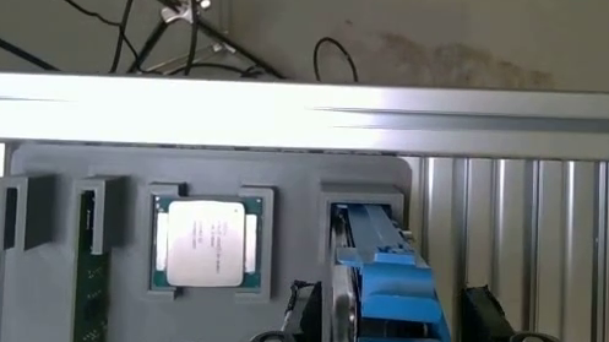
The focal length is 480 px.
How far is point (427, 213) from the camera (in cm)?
26.3
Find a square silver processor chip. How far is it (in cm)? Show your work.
Pixel: (204, 227)
Edges: (205, 200), (205, 286)
Apparent span = 286 - 200 = 86 px
Physical span ≈ 4.2 cm
Distance from the camera = focal length * physical span / apparent span = 480 * 4.2 / 86 = 23.4 cm
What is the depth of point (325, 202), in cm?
21.9
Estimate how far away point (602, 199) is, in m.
0.269
